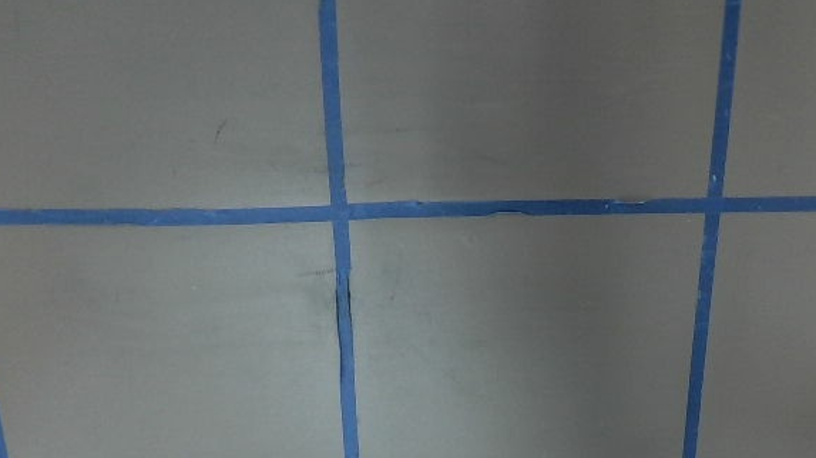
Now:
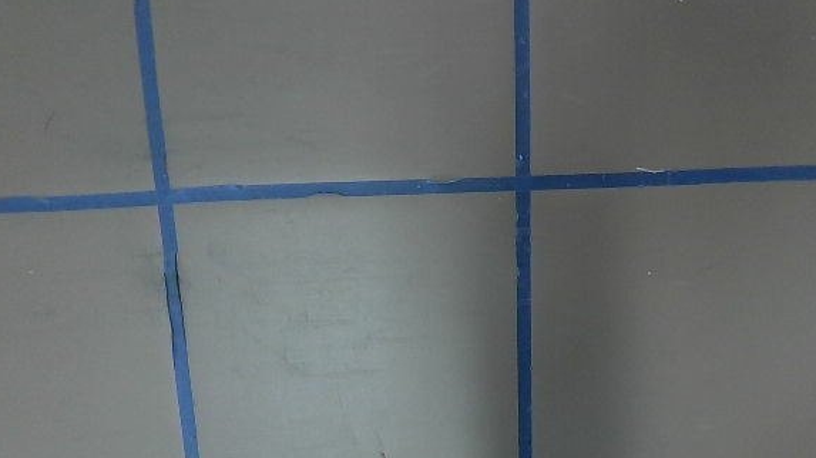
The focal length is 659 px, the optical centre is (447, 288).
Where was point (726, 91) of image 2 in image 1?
out of view
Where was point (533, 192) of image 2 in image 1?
[723, 214]
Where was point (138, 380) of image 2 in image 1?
[302, 398]
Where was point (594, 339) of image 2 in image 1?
[768, 362]
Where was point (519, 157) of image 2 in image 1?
[712, 178]
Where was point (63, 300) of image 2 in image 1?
[227, 317]
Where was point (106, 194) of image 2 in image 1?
[278, 208]
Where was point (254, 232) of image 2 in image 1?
[431, 250]
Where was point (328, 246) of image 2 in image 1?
[506, 266]
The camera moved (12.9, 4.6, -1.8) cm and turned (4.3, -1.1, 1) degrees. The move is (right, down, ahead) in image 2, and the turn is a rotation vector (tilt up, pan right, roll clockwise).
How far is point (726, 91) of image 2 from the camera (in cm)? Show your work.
Same point in image 1: out of view, so can't triangulate
Depth by eye: about 43.4 cm
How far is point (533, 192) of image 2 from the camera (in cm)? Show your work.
Same point in image 1: (723, 214)
Lens distortion: small
Without the rotation = (723, 214) rotated by (-4.3, 1.1, -1) degrees = (735, 258)
Disparity in x = 735 - 533 = 202 px
Pixels from centre = 735 - 447 = 288 px
Depth = (focal length * move right - pixels from centre * move ahead) / disparity = (659 * 12.9 - 288 * (-1.8)) / 202 = (8501.1 - (-518.4)) / 202 = 9019.5 / 202 = 44.7 cm
